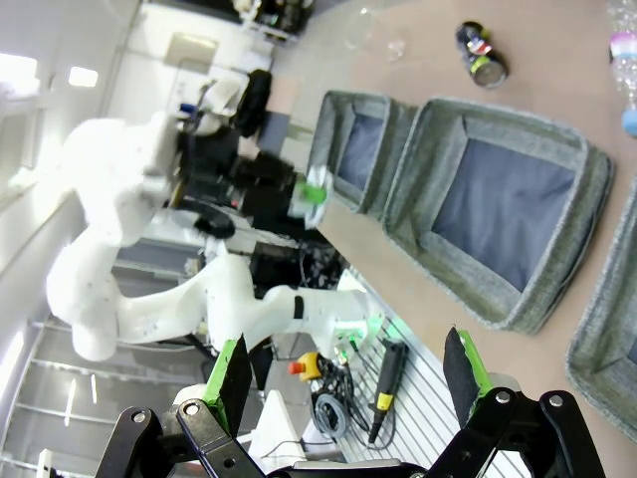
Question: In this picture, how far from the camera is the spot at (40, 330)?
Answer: ~287.2 cm.

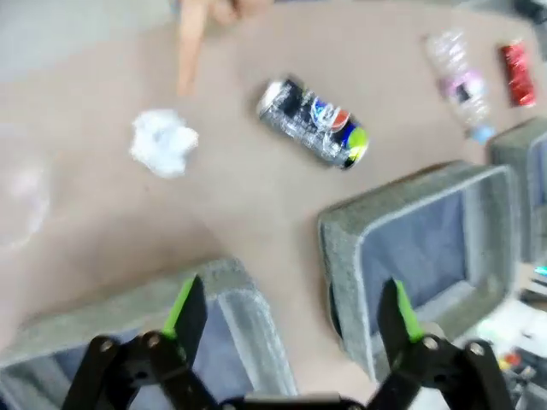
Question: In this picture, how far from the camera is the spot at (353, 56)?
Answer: ~33.7 cm.

